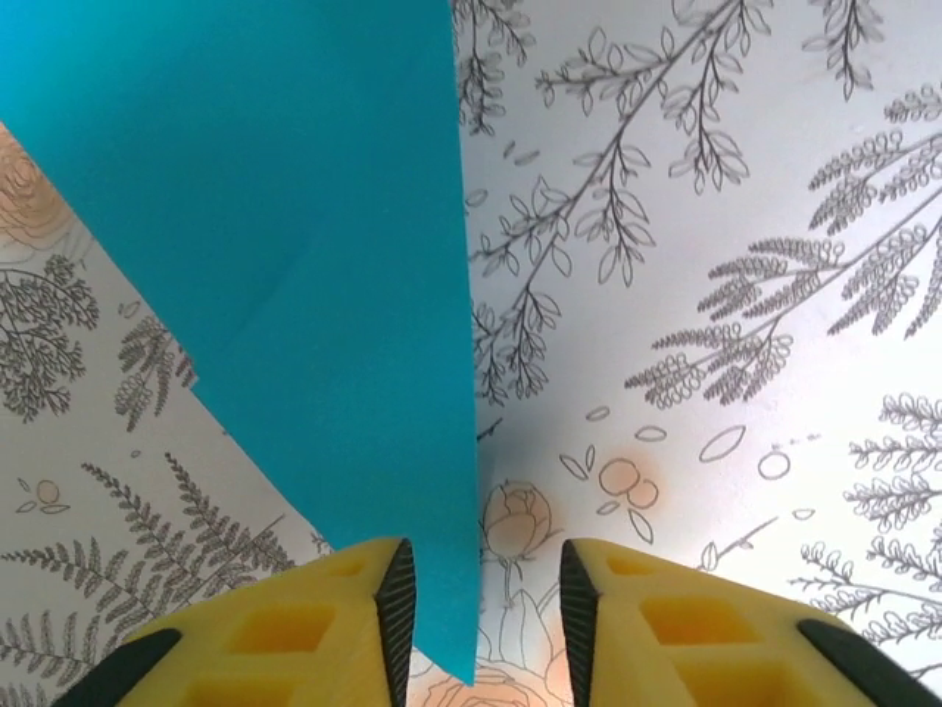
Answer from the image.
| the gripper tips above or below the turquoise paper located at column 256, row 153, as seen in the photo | below |
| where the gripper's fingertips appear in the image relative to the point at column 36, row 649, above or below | above |
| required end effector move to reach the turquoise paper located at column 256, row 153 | left 6 cm; up 5 cm; forward 8 cm |
